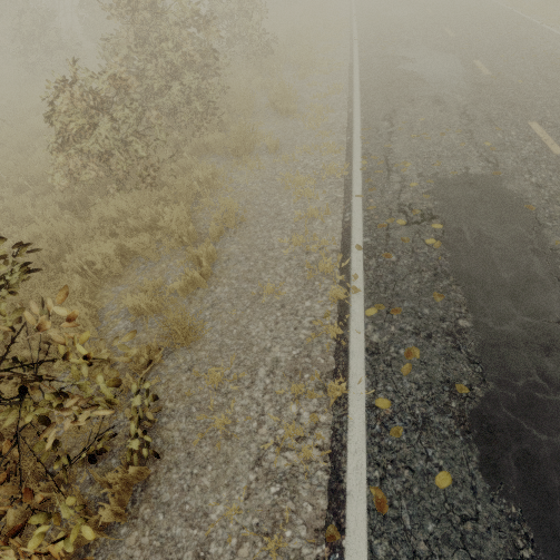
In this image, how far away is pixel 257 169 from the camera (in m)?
7.85

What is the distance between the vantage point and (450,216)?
543 cm

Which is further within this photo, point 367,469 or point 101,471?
point 101,471

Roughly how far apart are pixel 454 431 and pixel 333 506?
1274 millimetres

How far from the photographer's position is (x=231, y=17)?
544 inches

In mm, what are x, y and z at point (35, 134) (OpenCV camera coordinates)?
(-7421, -4439, 11193)

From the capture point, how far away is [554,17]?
14.9 meters

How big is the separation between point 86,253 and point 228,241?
2.57m

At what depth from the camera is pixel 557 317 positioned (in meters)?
3.83

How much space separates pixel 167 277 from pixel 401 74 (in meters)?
9.84

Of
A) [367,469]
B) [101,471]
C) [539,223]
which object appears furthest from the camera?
[539,223]

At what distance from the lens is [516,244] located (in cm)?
475

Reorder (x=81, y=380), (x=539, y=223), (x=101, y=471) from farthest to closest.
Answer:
(x=539, y=223)
(x=81, y=380)
(x=101, y=471)

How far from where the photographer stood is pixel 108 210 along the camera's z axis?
657cm

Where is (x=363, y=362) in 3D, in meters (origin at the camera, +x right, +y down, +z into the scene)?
(0.92, 0.90, 3.88)

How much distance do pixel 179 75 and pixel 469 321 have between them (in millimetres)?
9110

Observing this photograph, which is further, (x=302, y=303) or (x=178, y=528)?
(x=302, y=303)

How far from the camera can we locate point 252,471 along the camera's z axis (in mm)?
3382

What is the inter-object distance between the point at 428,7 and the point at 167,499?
23.5 m

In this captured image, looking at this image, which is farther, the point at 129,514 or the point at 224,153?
the point at 224,153

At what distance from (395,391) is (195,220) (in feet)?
15.4

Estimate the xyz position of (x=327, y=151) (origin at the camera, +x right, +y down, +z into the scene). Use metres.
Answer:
(1.09, -2.87, 7.96)

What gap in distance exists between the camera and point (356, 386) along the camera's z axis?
145 inches
